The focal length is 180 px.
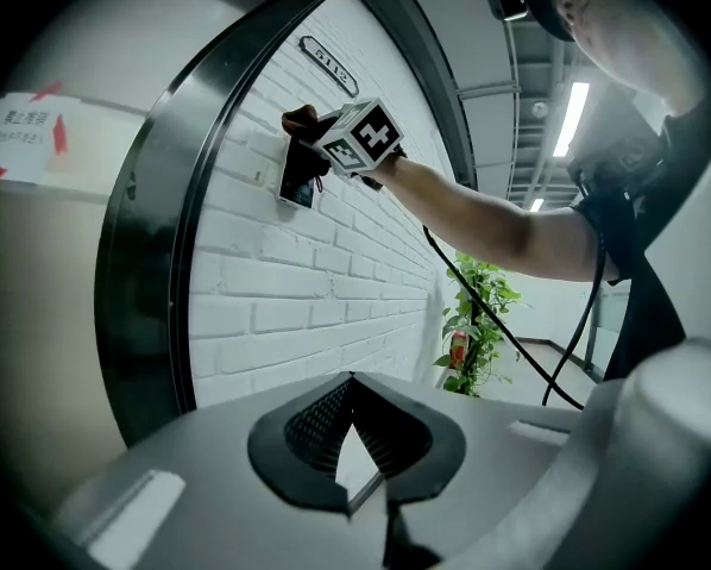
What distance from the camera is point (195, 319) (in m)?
0.206

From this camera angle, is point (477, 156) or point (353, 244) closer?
point (353, 244)

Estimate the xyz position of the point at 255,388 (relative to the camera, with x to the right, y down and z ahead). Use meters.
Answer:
(-0.186, 0.192, 0.278)

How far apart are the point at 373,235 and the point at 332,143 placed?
1.293 ft

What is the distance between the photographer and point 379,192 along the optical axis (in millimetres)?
600

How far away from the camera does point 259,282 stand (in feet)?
0.945

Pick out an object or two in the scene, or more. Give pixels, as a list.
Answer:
- cloth [300,120]

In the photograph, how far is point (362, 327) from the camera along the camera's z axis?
55.2cm

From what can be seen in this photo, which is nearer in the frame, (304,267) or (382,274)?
(304,267)

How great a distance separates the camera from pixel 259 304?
29.0 centimetres

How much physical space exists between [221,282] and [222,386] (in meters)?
0.172

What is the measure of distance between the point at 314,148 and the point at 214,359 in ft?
1.271

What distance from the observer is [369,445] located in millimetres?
84

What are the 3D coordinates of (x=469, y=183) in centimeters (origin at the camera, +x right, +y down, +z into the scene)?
(232.4, -207.6, 305.6)

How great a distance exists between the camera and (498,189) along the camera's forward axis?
2581 mm

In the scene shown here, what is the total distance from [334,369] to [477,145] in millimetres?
3005

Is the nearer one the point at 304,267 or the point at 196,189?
the point at 196,189

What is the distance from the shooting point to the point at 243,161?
9.41 inches
